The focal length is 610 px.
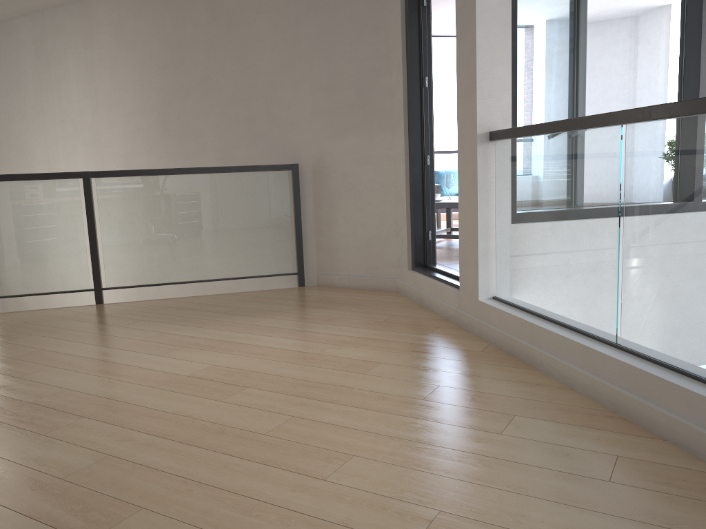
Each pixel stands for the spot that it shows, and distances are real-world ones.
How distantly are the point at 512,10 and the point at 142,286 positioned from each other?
3.26 meters

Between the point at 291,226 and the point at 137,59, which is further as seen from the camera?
the point at 137,59

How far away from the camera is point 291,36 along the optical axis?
4.84 meters

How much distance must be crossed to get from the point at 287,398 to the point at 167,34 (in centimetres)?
420

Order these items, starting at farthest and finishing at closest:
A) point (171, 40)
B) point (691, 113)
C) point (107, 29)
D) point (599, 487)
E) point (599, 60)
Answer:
point (107, 29), point (171, 40), point (599, 60), point (691, 113), point (599, 487)

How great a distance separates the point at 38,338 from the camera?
12.1 ft

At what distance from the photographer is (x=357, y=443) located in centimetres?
209

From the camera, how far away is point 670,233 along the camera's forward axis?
207cm

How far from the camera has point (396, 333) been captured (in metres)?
3.47

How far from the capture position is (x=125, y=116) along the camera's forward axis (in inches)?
234

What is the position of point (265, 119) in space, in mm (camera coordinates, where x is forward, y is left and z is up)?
(5089, 726, 1208)

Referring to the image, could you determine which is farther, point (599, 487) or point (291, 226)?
point (291, 226)

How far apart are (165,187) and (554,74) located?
289 cm

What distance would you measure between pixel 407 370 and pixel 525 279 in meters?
0.75

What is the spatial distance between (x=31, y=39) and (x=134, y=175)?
3.11 m

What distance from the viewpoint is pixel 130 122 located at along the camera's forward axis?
19.4ft

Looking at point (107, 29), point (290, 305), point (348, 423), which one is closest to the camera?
point (348, 423)

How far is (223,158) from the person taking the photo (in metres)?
5.39

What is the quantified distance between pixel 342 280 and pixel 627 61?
253cm

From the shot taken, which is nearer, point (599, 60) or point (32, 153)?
point (599, 60)

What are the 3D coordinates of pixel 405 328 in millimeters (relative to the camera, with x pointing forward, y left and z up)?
(3565, -304, -376)

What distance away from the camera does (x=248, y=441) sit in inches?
84.1

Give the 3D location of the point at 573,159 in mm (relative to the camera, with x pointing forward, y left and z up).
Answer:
(2563, -924, 441)
